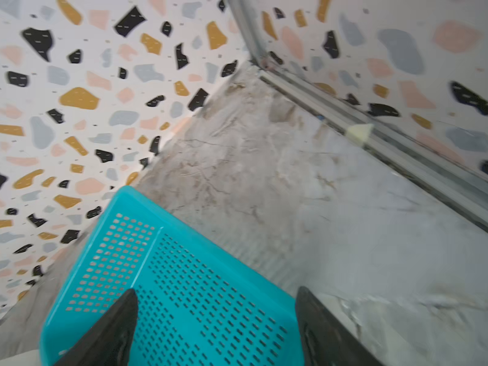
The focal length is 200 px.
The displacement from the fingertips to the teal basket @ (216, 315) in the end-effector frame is 0.1 inches right, 8.1 inches down and 4.7 inches forward.
